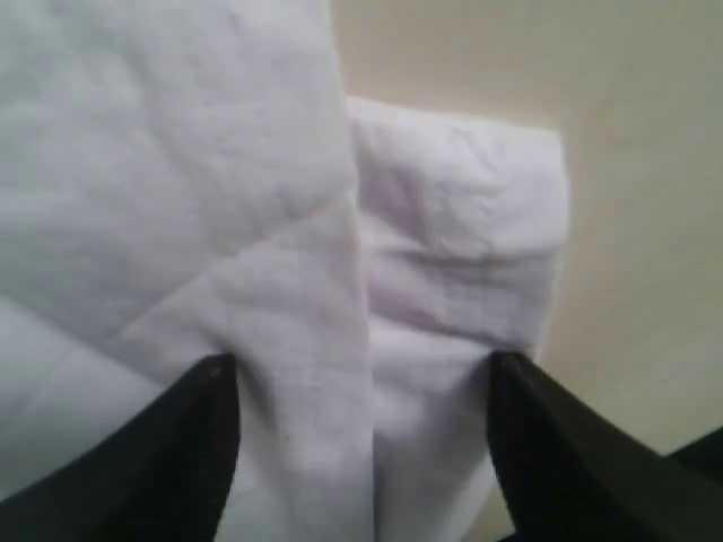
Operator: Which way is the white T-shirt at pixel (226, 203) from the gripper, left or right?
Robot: Hmm, left.
